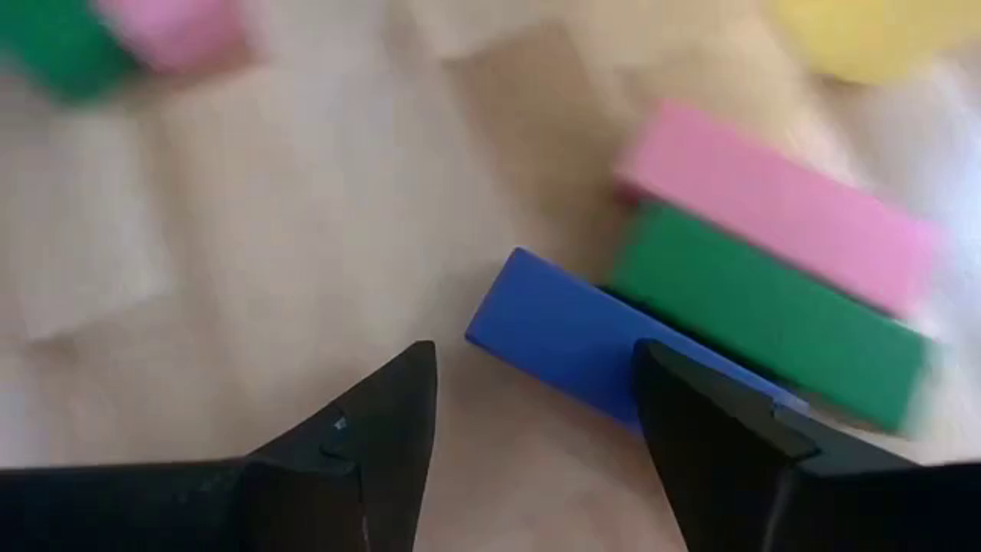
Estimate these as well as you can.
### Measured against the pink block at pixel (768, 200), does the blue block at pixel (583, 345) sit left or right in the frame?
left

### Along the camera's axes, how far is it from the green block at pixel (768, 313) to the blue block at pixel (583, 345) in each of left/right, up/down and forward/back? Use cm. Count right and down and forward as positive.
-3.6, 0.6, 0.2

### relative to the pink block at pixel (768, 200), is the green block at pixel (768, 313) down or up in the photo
down

